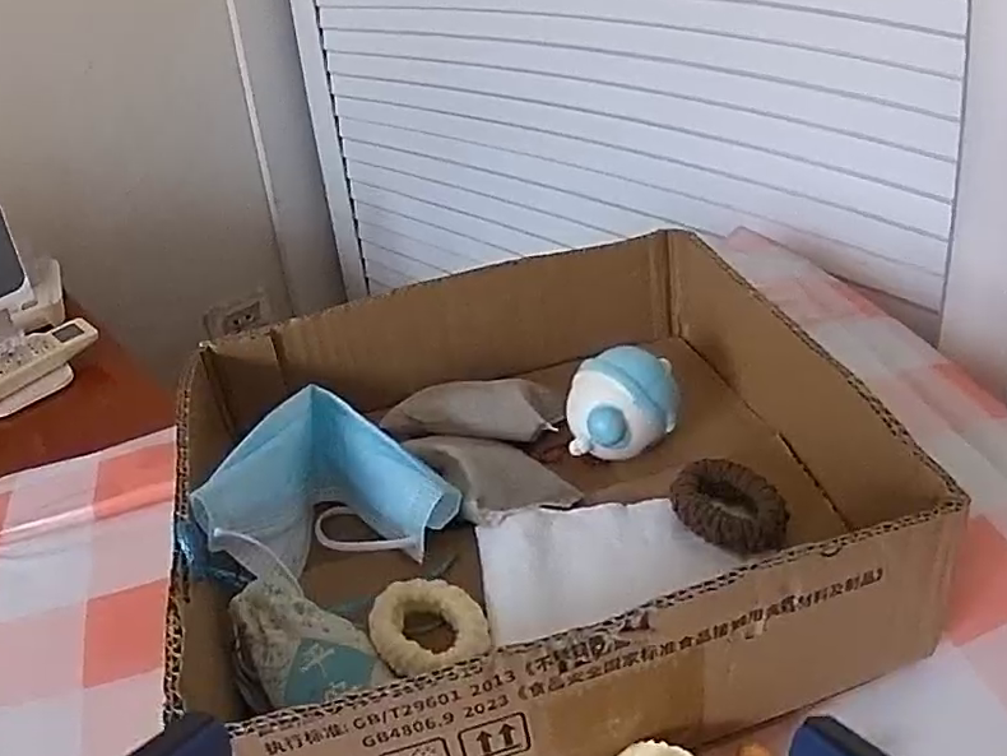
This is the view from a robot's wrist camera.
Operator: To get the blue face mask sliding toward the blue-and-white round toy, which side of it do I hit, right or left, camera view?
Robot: left
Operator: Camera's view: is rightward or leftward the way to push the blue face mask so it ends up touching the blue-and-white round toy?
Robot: rightward
